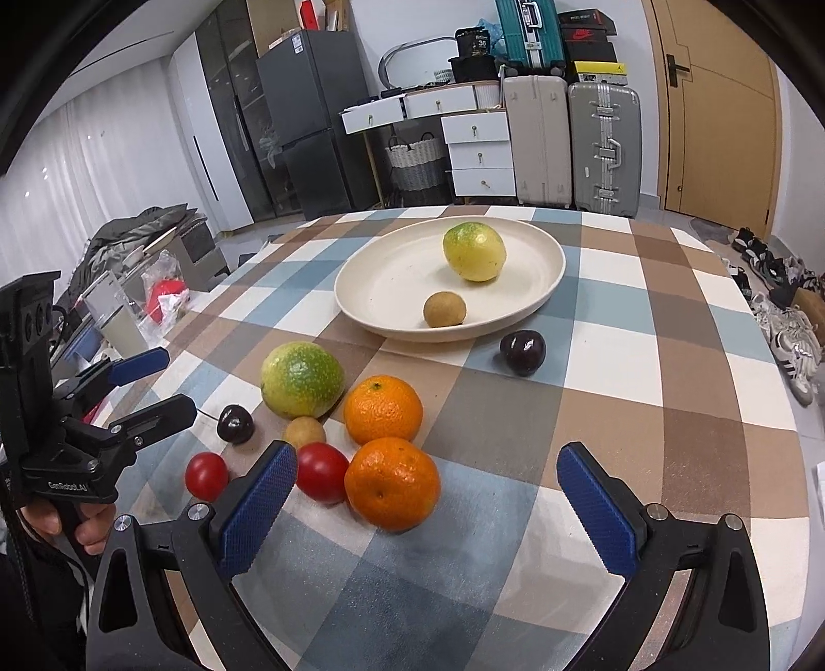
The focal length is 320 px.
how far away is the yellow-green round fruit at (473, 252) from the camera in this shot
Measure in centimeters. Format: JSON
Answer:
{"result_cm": 23.9}
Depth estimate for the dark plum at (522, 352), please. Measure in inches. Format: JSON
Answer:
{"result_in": 6.9}
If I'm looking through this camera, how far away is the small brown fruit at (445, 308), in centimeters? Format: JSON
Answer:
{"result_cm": 20.7}
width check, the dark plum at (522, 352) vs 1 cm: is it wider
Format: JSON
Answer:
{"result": true}
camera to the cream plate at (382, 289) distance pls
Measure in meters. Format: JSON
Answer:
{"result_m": 0.283}
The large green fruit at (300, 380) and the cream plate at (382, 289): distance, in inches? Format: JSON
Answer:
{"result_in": 5.6}
